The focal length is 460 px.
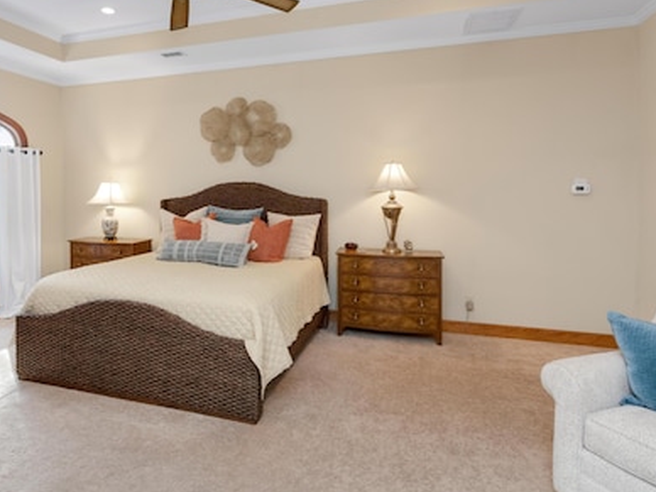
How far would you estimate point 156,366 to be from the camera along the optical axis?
2768 millimetres

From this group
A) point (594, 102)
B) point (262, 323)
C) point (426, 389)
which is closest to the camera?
point (262, 323)

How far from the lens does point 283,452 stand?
243 centimetres

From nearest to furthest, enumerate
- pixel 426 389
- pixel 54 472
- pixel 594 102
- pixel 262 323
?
1. pixel 54 472
2. pixel 262 323
3. pixel 426 389
4. pixel 594 102

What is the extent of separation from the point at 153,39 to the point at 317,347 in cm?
327

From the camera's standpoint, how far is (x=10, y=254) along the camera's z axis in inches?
176

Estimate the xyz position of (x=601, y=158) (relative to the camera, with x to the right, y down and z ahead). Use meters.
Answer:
(2.25, -0.77, 4.25)

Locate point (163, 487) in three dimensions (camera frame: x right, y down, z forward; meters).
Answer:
(-0.75, 1.07, 2.07)

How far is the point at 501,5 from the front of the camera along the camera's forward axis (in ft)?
11.8

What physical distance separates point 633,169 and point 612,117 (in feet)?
1.52

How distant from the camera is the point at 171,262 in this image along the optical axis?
3776mm

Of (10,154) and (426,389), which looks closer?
(426,389)

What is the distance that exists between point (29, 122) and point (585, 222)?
5.65 m

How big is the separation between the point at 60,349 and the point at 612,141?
182 inches

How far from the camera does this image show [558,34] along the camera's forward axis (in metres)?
4.19

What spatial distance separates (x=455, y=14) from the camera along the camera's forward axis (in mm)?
3683

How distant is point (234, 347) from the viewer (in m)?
2.65

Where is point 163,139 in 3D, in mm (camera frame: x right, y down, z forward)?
(-1902, -1223, 4964)

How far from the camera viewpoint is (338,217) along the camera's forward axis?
4.69 meters

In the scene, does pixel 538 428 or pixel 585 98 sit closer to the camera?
pixel 538 428

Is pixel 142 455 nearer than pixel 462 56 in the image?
Yes

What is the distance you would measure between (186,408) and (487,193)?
317 cm

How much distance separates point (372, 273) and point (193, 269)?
1.62m
